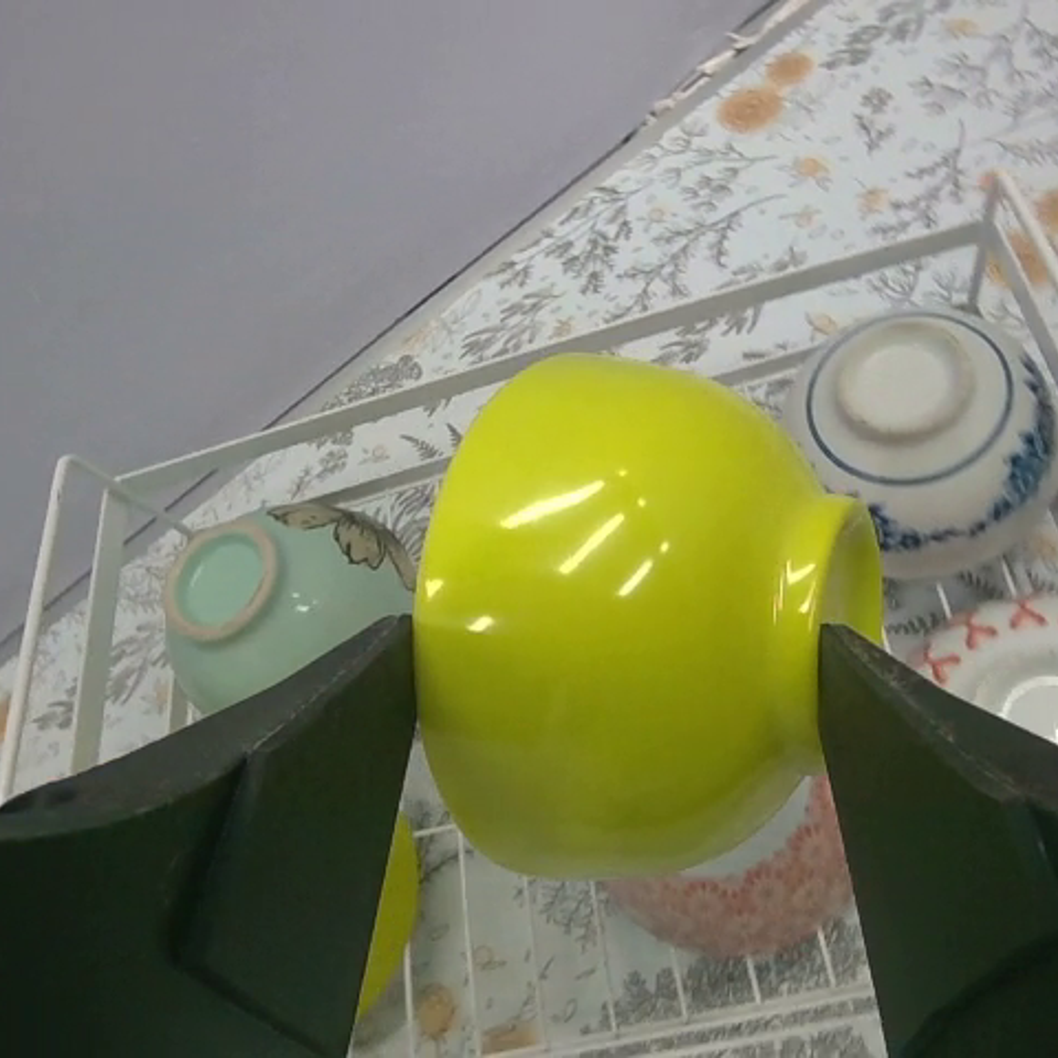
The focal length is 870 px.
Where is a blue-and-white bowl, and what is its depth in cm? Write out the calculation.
Location: (929, 441)
Edge pixels: (863, 323), (1010, 544)
Span in pixels = √((1010 − 863)² + (544 − 323)²) = 265 px
Physical span ≈ 10.3 cm
Distance = focal length × physical span ÷ span in pixels = 870 × 10.3 ÷ 265 = 33.8 cm
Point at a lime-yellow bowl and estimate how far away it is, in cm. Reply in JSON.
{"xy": [622, 607], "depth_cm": 13.5}
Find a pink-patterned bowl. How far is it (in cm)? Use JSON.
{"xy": [752, 904], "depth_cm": 28.0}
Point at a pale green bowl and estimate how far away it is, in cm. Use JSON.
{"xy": [247, 598], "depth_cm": 35.0}
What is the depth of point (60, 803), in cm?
7.2
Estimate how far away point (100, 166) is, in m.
0.39
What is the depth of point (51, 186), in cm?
38.1
